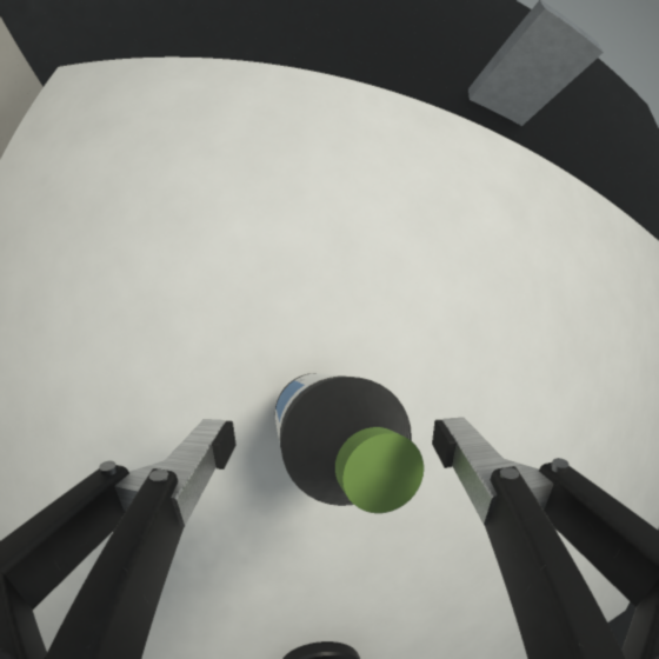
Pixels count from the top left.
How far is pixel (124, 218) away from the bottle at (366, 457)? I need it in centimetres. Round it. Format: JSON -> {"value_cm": 29}
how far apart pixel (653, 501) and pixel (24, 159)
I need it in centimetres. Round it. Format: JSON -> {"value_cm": 112}
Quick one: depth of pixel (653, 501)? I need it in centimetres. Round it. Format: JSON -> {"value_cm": 36}
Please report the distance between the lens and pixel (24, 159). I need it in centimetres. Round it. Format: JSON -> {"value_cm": 24}
